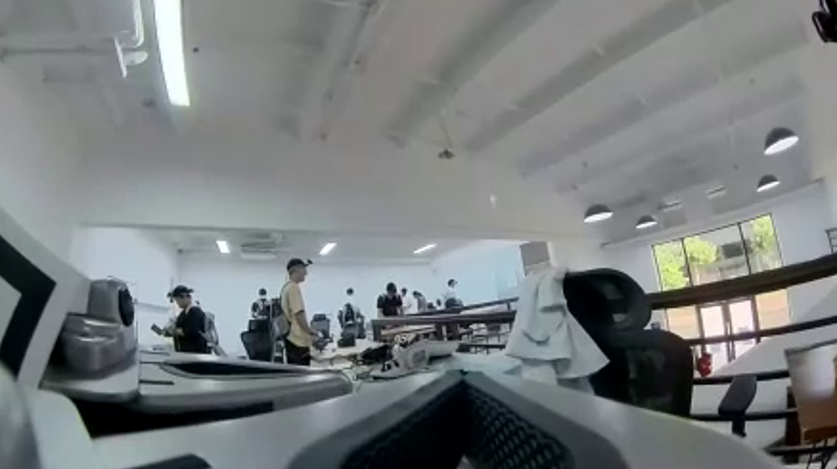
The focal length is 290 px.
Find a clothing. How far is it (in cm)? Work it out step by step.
Pixel: (558, 322)
Endpoints: (504, 355), (574, 319)
Size in pixels = √((574 − 504)² + (355 − 319)²) = 79 px
Real size ≈ 19.1 cm
Depth = focal length × real size / size in pixels = 290 × 19.1 / 79 = 70.1 cm
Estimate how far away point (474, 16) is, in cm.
265.7
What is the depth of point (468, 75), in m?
3.319
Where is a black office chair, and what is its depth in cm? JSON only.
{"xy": [644, 347], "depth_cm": 57.1}
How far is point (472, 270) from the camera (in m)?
6.703
